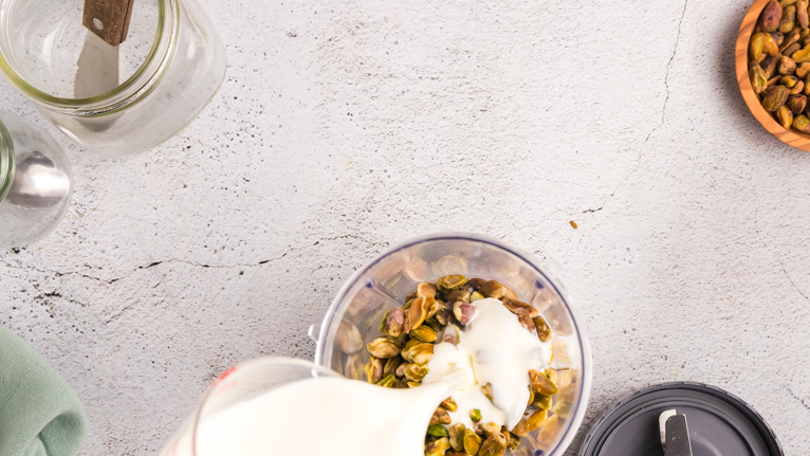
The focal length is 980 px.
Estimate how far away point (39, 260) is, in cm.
45.3
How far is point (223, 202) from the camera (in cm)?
45.6
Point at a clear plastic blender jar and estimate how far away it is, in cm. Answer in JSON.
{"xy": [470, 263], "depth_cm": 42.5}
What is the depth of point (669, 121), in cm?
46.7
